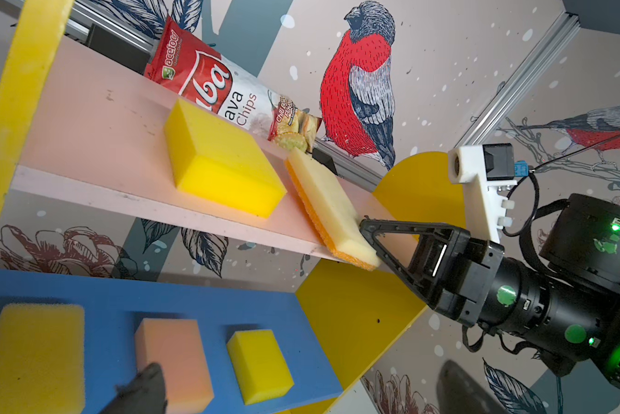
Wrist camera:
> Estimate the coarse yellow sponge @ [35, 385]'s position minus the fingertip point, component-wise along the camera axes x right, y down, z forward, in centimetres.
(-23.2, 10.5, 18.0)
